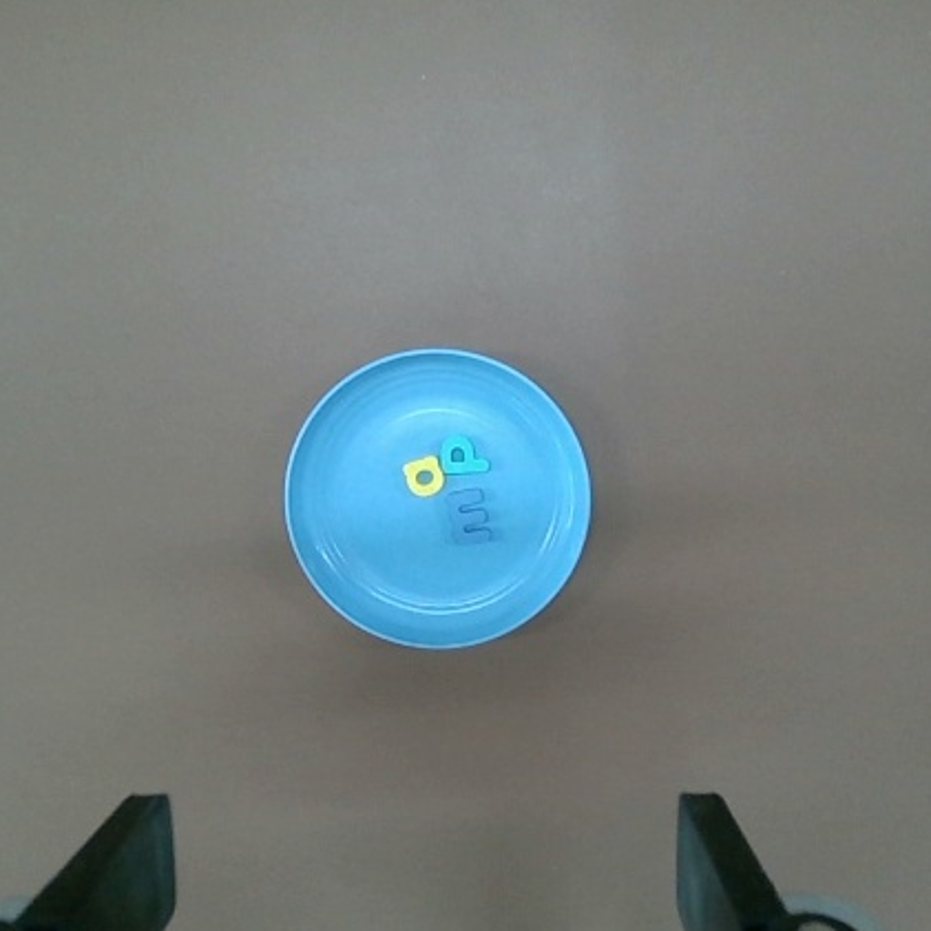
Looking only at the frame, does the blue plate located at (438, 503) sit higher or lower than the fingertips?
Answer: higher
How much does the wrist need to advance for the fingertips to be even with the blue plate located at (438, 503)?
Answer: 0.408m
